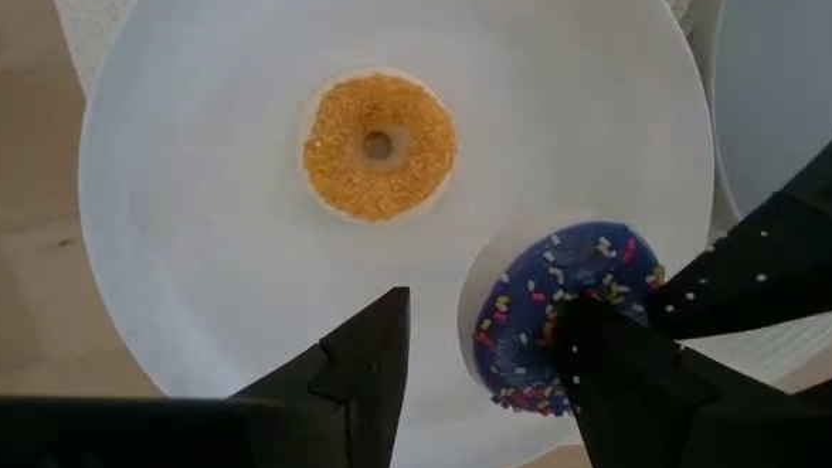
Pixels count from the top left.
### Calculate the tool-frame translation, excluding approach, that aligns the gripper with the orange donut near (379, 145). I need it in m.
Left 0.024 m / up 0.031 m.

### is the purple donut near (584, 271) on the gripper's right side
Yes.

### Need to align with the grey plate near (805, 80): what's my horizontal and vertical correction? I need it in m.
Right 0.138 m / up 0.048 m.

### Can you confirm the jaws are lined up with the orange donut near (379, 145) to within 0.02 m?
No.

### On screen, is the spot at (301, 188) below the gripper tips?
No.

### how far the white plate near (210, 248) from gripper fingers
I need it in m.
0.088 m.

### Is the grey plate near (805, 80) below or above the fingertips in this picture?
Above.

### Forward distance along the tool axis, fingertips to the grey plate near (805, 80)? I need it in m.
0.090 m.

